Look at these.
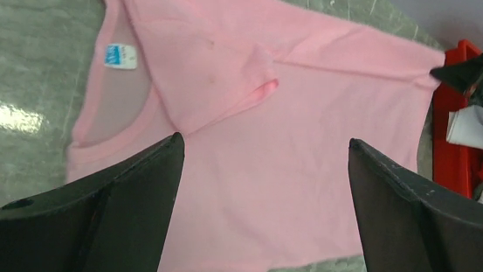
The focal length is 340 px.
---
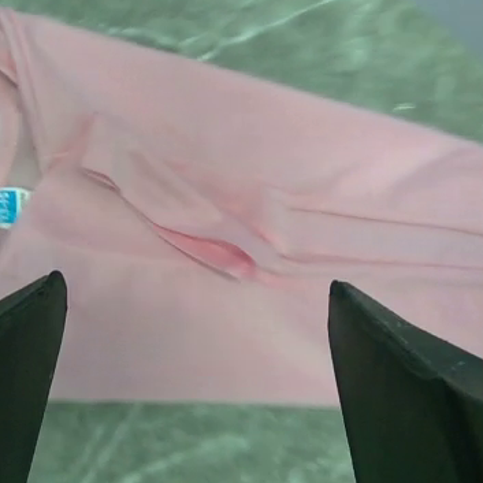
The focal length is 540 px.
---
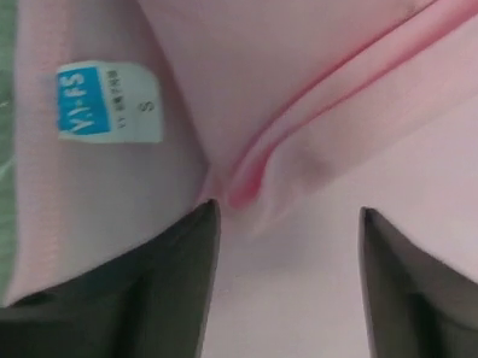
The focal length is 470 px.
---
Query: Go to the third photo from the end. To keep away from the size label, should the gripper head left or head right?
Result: right
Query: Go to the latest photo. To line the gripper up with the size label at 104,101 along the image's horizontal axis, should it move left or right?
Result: left
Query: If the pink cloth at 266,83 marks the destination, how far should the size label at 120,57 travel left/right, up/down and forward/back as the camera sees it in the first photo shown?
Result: right by 14.2 cm, down by 2.0 cm, forward by 11.5 cm
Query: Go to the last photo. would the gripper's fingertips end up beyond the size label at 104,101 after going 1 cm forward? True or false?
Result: false
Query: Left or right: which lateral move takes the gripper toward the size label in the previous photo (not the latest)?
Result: left
